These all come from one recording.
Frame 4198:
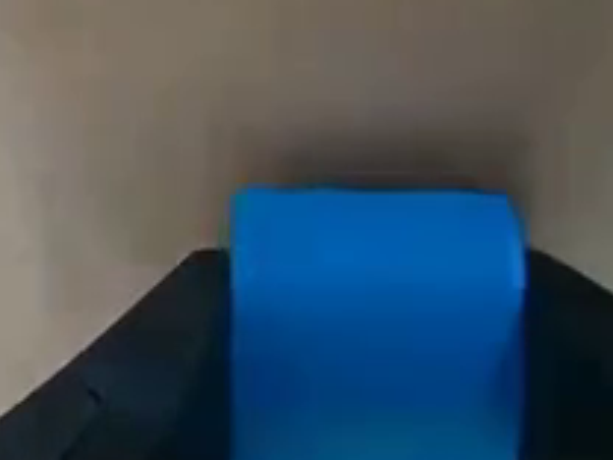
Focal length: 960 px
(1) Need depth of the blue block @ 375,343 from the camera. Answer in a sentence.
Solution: The camera is separated from the blue block @ 375,343 by 95 mm.
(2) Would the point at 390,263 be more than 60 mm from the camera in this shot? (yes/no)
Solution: Yes.
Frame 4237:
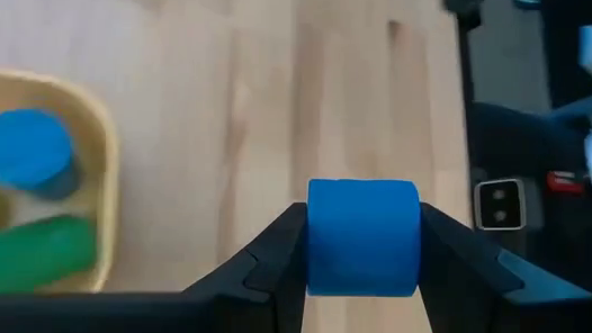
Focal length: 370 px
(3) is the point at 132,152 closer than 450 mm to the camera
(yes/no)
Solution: Yes.
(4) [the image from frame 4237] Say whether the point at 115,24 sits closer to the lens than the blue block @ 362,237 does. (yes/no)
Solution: No.
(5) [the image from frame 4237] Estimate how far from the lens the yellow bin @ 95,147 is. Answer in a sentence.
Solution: Measured from the camera, the yellow bin @ 95,147 is 190 mm away.
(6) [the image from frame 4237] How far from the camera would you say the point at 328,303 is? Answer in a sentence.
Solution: The z-distance from the camera to the point at 328,303 is 255 mm.
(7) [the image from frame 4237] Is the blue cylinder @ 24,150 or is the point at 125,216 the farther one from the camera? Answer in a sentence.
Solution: Given the blue cylinder @ 24,150 and the point at 125,216, the farther one from the lens is the point at 125,216.
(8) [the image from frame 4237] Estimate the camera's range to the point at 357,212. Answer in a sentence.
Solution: The point at 357,212 appears at a camera distance of 95 mm.
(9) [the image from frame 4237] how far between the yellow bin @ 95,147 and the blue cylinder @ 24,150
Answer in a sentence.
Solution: The distance from the yellow bin @ 95,147 to the blue cylinder @ 24,150 is 41 mm.
